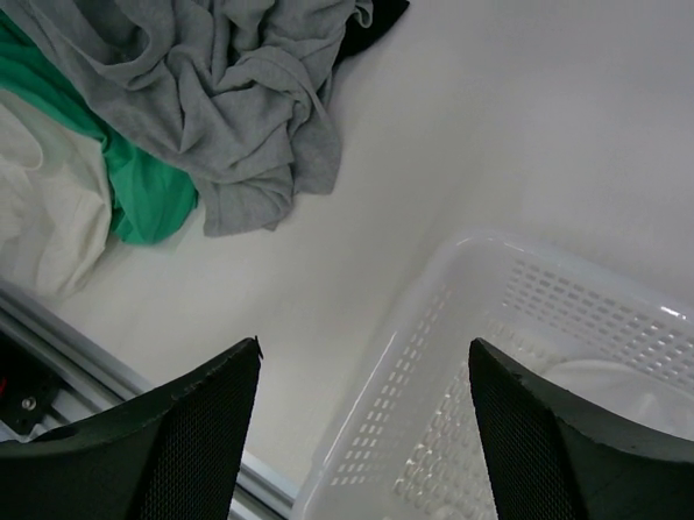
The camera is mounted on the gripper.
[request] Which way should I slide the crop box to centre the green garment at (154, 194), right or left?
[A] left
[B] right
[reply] A
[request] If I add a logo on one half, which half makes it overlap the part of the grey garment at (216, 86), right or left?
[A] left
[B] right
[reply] A
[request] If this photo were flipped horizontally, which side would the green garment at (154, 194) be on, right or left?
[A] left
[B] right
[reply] B
